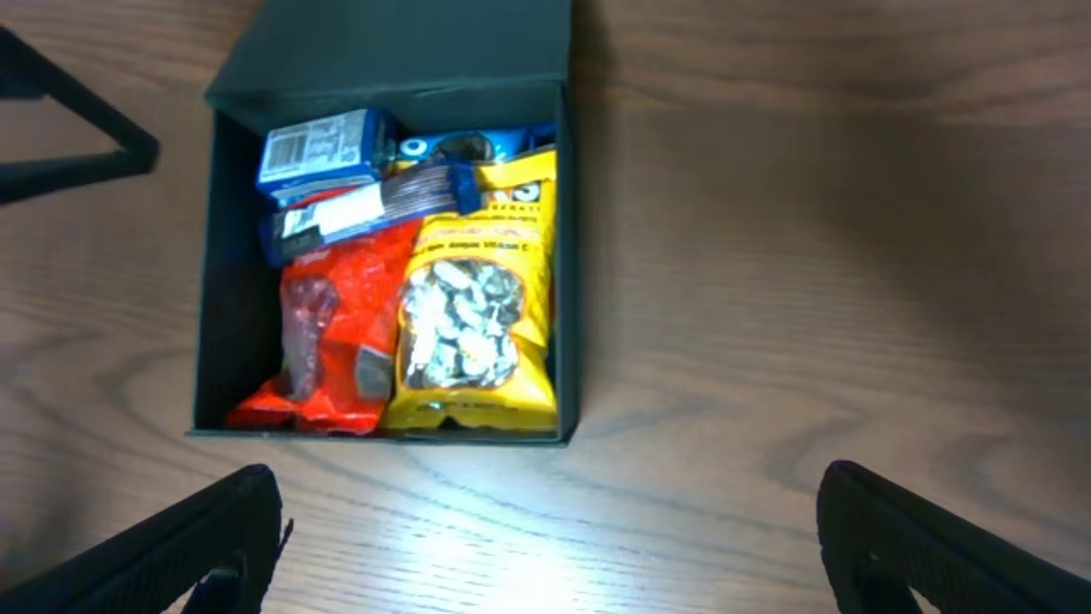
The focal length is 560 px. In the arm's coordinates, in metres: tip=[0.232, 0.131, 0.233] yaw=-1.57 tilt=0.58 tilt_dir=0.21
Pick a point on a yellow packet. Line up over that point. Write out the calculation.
Yellow packet: at (471, 381)
Going straight down, the gripper lands at: (597, 416)
Offset right in the picture ~ -0.066 m
Offset up in the picture ~ 0.021 m
Picture right, in the arm's axes = (cos(yaw), sin(yaw)) = (cos(-1.57), sin(-1.57)) = (0.001, -1.000)
Picture up, in the arm's axes = (-sin(yaw), cos(yaw)) = (1.000, 0.001)
Move = offset right * picture right + offset up * picture up = -0.066 * (0.001, -1.000) + 0.021 * (1.000, 0.001) = (0.021, 0.066) m
New position = tip + move = (0.232, 0.131) + (0.021, 0.066) = (0.253, 0.197) m
Distance to move = sqrt(0.021**2 + 0.066**2) = 0.069 m
Lined up to begin with (within 0.02 m)? 0.069 >= 0.02, so no
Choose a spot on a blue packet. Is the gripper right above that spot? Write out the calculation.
Blue packet: at (331, 152)
Going straight down, the gripper lands at: (597, 416)
Offset right in the picture ~ -0.138 m
Offset up in the picture ~ 0.143 m
Picture right, in the arm's axes = (cos(yaw), sin(yaw)) = (cos(-1.57), sin(-1.57)) = (0.001, -1.000)
Picture up, in the arm's axes = (-sin(yaw), cos(yaw)) = (1.000, 0.001)
Move = offset right * picture right + offset up * picture up = -0.138 * (0.001, -1.000) + 0.143 * (1.000, 0.001) = (0.143, 0.138) m
New position = tip + move = (0.232, 0.131) + (0.143, 0.138) = (0.375, 0.269) m
Distance to move = sqrt(0.143**2 + 0.138**2) = 0.199 m
Lined up (within 0.02 m)? 0.199 >= 0.02, so no
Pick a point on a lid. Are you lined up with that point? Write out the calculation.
Lid: at (324, 48)
Going straight down, the gripper lands at: (597, 416)
Offset right in the picture ~ -0.145 m
Offset up in the picture ~ 0.203 m
Picture right, in the arm's axes = (cos(yaw), sin(yaw)) = (cos(-1.57), sin(-1.57)) = (0.001, -1.000)
Picture up, in the arm's axes = (-sin(yaw), cos(yaw)) = (1.000, 0.001)
Move = offset right * picture right + offset up * picture up = -0.145 * (0.001, -1.000) + 0.203 * (1.000, 0.001) = (0.203, 0.145) m
New position = tip + move = (0.232, 0.131) + (0.203, 0.145) = (0.435, 0.276) m
Distance to move = sqrt(0.203**2 + 0.145**2) = 0.249 m
Lined up (within 0.02 m)? 0.249 >= 0.02, so no
